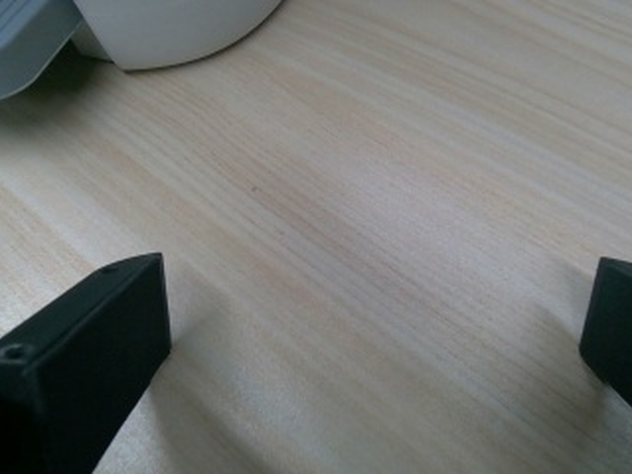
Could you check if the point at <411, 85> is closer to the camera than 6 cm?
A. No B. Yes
A
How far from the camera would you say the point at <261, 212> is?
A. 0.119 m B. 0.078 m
A
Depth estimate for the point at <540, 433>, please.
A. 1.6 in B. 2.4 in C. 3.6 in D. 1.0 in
C
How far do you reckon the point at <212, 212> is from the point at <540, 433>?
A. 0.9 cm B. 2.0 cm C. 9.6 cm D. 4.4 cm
C
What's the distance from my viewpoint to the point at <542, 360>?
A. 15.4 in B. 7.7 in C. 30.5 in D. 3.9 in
D
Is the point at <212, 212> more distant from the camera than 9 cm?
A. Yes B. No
A
